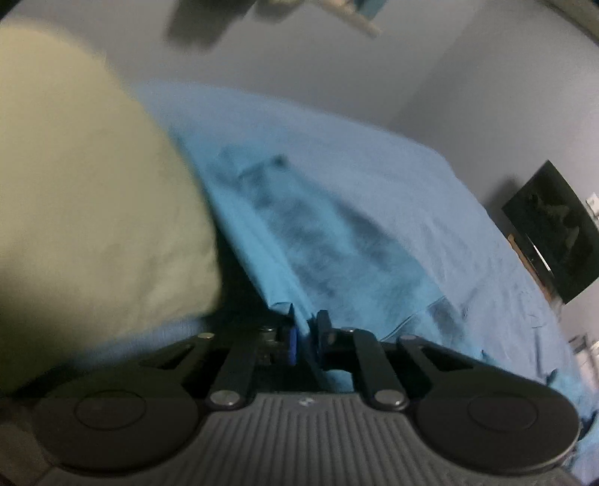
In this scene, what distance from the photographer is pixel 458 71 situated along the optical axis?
4.871ft

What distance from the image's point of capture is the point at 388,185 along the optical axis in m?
0.502

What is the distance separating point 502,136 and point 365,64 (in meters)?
1.019

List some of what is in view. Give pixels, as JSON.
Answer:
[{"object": "bulky pale cream pillow", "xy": [94, 206]}]

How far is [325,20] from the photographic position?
1.049 meters

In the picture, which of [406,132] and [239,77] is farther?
[406,132]

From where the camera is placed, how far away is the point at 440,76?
159.3 centimetres

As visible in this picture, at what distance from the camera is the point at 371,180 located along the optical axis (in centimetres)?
47.0

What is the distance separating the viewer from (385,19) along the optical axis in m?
1.143

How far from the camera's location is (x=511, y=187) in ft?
4.615

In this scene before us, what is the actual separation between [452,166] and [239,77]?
1492 millimetres

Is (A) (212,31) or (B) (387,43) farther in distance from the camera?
(B) (387,43)

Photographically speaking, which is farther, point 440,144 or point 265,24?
point 440,144

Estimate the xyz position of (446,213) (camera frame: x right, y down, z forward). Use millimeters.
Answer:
(350, -89, 609)

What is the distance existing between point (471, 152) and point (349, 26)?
1145mm

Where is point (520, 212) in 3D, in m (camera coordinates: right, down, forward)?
(1.310, -0.227, 1.288)

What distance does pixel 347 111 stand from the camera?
1.692 metres

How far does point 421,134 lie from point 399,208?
5.661 feet
